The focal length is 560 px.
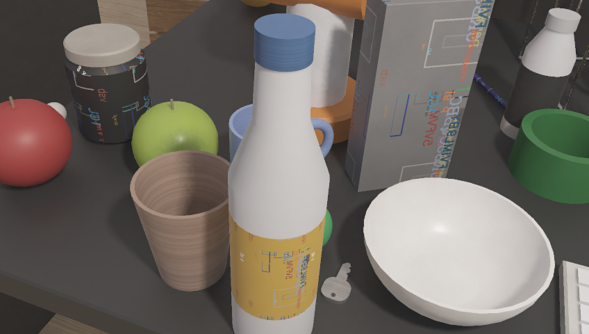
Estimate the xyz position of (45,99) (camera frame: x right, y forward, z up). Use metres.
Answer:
(-0.488, 1.092, 0.133)

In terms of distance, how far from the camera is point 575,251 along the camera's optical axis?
19.10 inches

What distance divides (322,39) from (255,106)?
26.6cm

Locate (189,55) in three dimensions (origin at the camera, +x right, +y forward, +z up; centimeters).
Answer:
(-13.9, 73.7, 14.7)

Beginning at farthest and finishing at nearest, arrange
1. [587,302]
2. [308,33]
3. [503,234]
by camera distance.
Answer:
[503,234] → [587,302] → [308,33]

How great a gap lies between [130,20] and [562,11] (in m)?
2.355

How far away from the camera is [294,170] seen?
300mm

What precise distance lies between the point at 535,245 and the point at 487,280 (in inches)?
1.84

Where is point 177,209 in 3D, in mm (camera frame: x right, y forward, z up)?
(-94, 448, -34)

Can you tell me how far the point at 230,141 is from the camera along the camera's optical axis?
482 millimetres

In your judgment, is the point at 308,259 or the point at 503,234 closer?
the point at 308,259

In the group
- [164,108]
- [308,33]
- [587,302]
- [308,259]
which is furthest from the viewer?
[164,108]

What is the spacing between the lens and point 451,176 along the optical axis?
22.06 inches

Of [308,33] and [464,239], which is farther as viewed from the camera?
[464,239]

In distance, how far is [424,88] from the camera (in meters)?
0.477

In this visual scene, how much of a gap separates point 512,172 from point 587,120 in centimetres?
9.2

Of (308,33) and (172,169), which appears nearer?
(308,33)

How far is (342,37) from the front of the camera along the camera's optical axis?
54.5 centimetres

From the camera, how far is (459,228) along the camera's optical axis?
0.479m

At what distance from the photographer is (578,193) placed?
1.730 ft

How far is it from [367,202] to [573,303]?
0.616 ft

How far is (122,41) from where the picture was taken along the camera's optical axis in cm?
53.2

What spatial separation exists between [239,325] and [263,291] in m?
0.052
